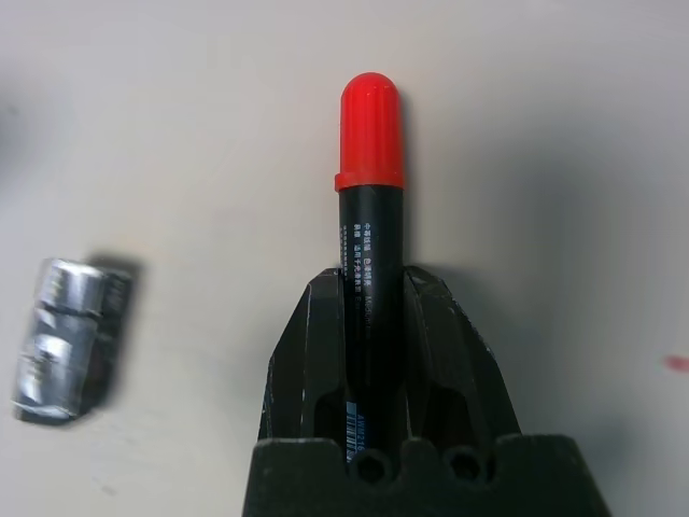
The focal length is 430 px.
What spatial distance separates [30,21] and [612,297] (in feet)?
0.643

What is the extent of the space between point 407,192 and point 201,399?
0.084 meters

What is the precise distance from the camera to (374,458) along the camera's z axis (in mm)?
62

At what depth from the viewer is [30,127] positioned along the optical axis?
13.1 cm

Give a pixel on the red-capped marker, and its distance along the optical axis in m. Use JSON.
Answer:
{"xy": [369, 205], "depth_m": 0.110}

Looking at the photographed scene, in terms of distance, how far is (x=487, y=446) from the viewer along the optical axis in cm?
6.8

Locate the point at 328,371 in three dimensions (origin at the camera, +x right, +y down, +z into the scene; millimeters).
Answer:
(-2, 22, 81)

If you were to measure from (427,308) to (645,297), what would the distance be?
0.068 meters

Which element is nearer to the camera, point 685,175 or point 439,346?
point 439,346

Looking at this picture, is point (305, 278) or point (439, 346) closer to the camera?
point (439, 346)

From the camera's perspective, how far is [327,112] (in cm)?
12.6

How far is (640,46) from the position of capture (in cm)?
12.1

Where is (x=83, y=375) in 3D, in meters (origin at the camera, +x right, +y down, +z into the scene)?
(-0.069, 0.032, 0.114)

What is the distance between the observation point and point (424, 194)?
12.2cm

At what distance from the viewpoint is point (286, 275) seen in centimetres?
12.3

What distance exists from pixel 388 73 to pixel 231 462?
0.122 m

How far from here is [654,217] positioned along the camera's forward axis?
0.117 metres

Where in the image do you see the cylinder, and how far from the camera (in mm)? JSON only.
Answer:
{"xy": [70, 339], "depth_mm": 112}
